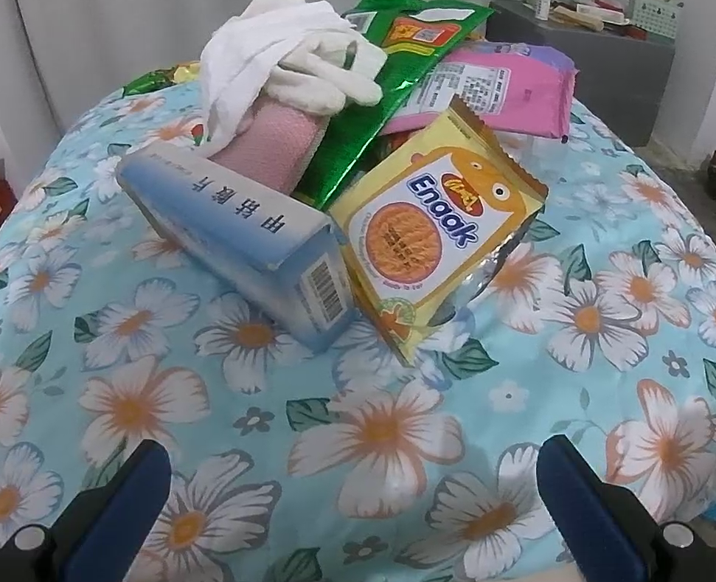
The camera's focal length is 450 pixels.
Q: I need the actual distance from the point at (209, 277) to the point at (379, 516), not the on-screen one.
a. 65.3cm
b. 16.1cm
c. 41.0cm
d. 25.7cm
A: b
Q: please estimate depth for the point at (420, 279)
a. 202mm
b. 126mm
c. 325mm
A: a
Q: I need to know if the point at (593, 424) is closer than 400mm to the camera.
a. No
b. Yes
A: b
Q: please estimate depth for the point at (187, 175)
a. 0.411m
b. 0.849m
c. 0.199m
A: c
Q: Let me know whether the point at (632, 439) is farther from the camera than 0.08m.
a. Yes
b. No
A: a
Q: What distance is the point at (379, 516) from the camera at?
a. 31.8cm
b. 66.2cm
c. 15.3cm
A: c
